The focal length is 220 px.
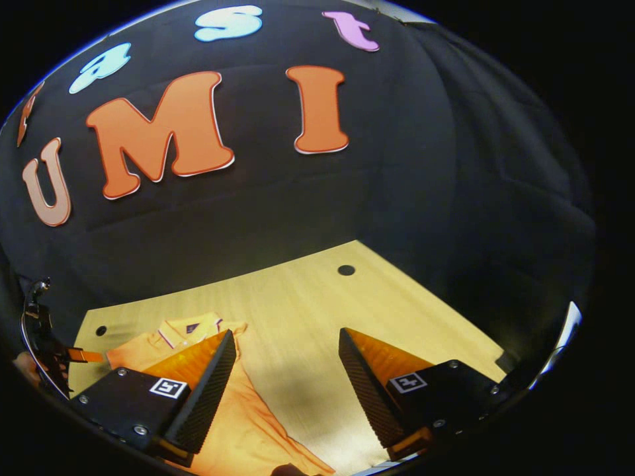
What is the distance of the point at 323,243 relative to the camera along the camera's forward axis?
0.745 metres

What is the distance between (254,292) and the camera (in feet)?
1.874

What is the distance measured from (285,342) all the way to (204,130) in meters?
0.578

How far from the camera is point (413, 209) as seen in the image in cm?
69.1

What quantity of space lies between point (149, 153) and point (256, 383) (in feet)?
2.015

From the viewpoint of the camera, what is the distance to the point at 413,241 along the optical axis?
73.8 centimetres

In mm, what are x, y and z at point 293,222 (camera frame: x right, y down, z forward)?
(-73, -54, 637)

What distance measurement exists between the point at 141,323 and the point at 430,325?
778 millimetres

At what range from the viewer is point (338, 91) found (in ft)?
1.512

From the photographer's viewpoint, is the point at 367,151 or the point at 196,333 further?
the point at 367,151

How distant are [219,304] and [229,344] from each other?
1.540 ft

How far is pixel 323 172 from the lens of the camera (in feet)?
1.937

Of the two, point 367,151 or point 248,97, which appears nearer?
point 248,97

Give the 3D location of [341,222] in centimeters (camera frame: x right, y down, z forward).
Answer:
(8.5, -6.1, 72.9)

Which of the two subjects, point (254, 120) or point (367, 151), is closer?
point (254, 120)

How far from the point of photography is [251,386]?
285mm

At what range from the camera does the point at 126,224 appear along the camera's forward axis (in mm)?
387

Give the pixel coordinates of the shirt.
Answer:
(245, 423)
